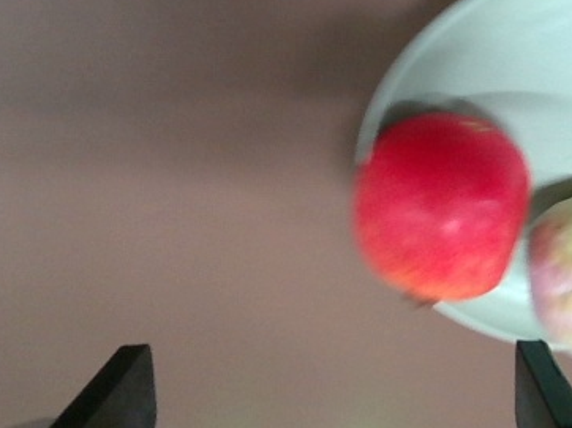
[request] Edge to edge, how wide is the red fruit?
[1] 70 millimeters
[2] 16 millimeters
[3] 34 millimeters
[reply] [1]
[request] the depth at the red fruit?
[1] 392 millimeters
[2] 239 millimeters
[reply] [2]
